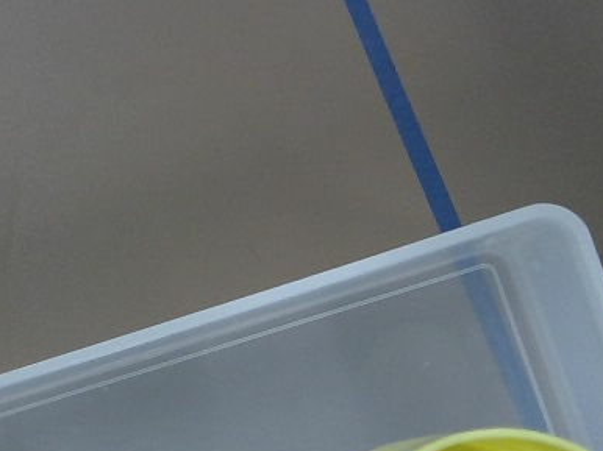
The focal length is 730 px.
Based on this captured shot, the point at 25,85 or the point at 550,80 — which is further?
the point at 25,85

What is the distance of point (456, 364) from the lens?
32.9cm

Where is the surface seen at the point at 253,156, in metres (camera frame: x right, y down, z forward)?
(-0.023, -0.033, 0.347)

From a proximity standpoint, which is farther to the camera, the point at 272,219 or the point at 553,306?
the point at 272,219

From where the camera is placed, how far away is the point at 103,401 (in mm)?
344

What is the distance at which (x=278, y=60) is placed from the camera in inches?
13.78

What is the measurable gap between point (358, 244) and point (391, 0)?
0.117 m

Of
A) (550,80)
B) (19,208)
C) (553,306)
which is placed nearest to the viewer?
(553,306)

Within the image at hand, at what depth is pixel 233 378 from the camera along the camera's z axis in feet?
1.111

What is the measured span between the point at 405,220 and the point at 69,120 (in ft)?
0.566

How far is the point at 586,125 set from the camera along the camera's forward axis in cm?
33.3

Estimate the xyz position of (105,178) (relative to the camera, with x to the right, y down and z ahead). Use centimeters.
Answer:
(-9.6, -2.3, 35.4)

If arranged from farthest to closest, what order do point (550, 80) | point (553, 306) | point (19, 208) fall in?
point (19, 208) → point (550, 80) → point (553, 306)

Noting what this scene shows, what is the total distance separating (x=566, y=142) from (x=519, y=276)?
0.065 meters

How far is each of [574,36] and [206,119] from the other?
6.88 inches

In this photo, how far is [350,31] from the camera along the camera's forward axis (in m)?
0.347

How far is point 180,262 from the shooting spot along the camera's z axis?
1.140 feet

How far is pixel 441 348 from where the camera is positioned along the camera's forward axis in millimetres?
330

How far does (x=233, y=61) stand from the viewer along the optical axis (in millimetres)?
352

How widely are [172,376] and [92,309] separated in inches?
2.02

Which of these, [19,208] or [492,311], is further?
[19,208]

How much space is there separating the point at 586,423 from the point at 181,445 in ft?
0.583

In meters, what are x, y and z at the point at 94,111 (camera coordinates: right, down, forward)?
(-0.103, -0.057, 0.358)
